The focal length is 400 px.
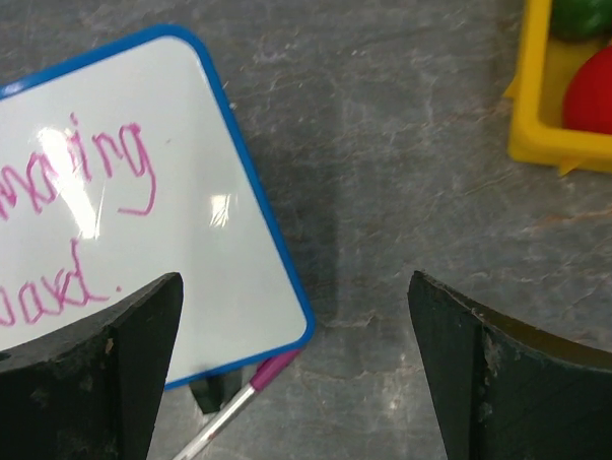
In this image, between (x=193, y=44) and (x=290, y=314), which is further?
(x=290, y=314)

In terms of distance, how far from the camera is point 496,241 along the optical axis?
0.981 ft

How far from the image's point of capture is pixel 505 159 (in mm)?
312

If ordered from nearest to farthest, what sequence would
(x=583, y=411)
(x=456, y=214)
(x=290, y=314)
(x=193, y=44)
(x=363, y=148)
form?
1. (x=583, y=411)
2. (x=193, y=44)
3. (x=290, y=314)
4. (x=456, y=214)
5. (x=363, y=148)

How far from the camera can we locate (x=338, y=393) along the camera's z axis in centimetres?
28.7

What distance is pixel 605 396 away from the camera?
56 millimetres

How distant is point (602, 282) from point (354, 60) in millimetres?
260

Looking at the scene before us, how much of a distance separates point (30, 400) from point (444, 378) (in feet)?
0.34

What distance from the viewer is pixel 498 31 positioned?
0.34m

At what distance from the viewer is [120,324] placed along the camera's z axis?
0.10 m

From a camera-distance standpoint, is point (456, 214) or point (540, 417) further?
point (456, 214)

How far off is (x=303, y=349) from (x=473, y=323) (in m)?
0.21

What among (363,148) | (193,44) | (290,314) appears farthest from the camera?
(363,148)

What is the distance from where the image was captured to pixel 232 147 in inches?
8.64

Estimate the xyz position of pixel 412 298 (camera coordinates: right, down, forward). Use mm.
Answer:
(40, 25, 148)

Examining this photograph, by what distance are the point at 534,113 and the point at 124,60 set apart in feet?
0.80

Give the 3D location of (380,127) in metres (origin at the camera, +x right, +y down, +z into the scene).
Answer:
(0.061, -0.085, 0.331)

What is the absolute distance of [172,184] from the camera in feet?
0.73

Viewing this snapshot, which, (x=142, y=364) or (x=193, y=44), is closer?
(x=142, y=364)

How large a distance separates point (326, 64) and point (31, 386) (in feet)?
1.11

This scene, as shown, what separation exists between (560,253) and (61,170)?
335mm

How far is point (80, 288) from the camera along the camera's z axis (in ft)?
0.80

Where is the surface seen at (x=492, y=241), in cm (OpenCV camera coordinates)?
(14.1, 0.8, 29.9)
